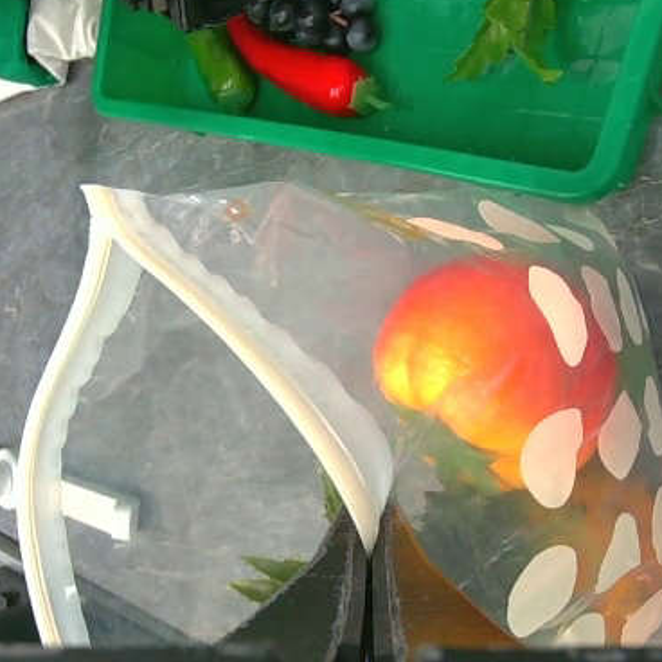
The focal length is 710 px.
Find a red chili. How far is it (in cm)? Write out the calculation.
Pixel: (331, 85)
Edge pixels: (292, 96), (312, 50)
Size in the image = sqrt((312 - 292)^2 + (96 - 50)^2) = 50 px
Physical size ≈ 2.8 cm
Distance from the camera = focal length * physical size / size in the image = 710 * 2.8 / 50 = 39.8 cm
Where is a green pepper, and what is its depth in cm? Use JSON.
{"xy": [231, 85], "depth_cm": 44.3}
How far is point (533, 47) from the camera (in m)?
0.334
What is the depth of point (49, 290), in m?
0.629
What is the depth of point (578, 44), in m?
0.337
